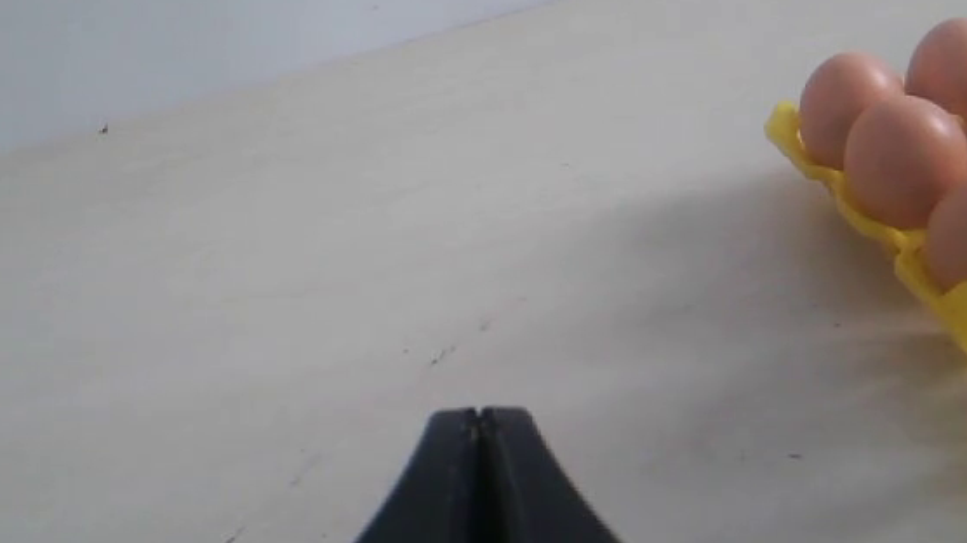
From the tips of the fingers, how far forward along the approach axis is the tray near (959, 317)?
14.7 cm
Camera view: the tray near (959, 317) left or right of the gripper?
right
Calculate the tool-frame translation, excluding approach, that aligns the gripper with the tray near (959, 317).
15.3 cm right, 4.6 cm down
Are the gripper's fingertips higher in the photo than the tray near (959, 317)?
no
